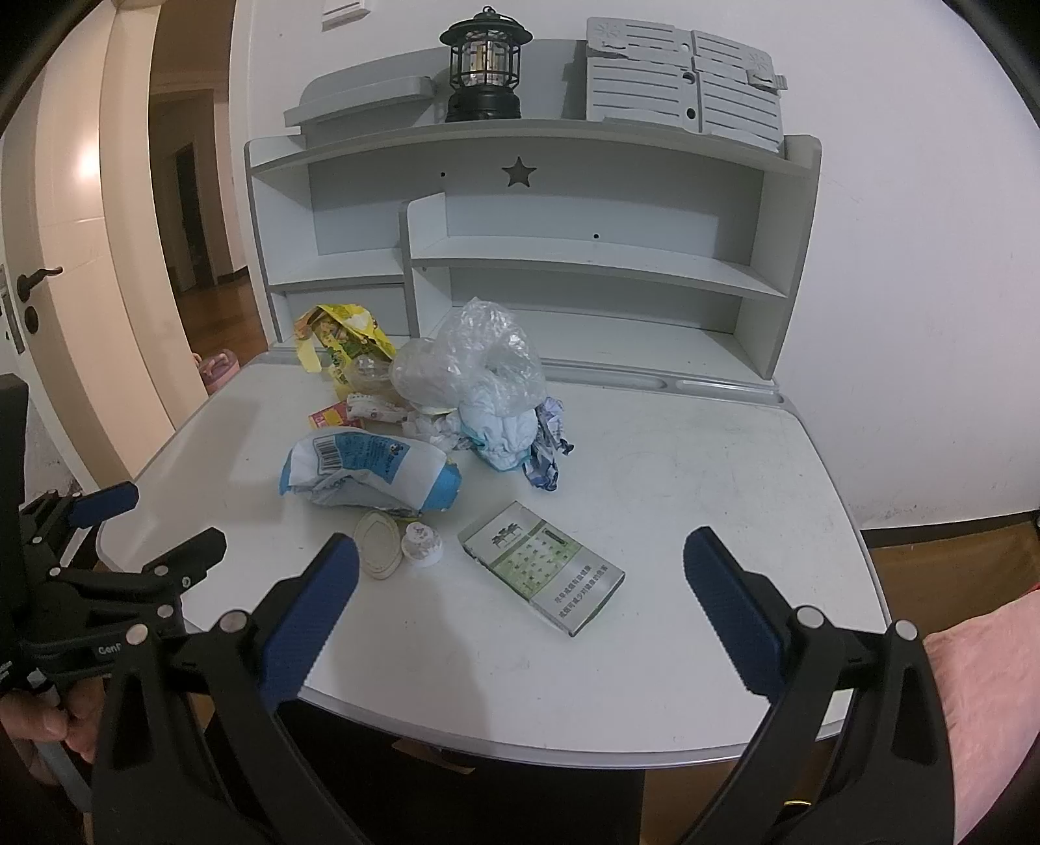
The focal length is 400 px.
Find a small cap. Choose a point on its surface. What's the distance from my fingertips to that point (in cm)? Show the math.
Where the fingertips would meet: at (526, 535), depth ≈ 12.9 cm
Small cap: at (423, 545), depth ≈ 26.6 cm
Ahead = object depth − fingertip depth = 26.6 − 12.9 = 13.7 cm
Right of the fingertips ≈ -7.2 cm
Down from the fingertips ≈ 4.7 cm
Distance = √(ahead² + right² + down²) = √(13.7² + (-7.2)² + 4.7²) = 16.2 cm
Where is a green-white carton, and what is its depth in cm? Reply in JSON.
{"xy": [543, 576], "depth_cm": 25.6}
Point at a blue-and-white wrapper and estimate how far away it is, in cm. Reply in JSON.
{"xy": [371, 468], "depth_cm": 28.7}
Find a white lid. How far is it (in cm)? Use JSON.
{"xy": [379, 545], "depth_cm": 28.4}
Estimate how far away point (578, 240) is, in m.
0.551
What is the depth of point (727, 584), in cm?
8.2
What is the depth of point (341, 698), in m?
0.186
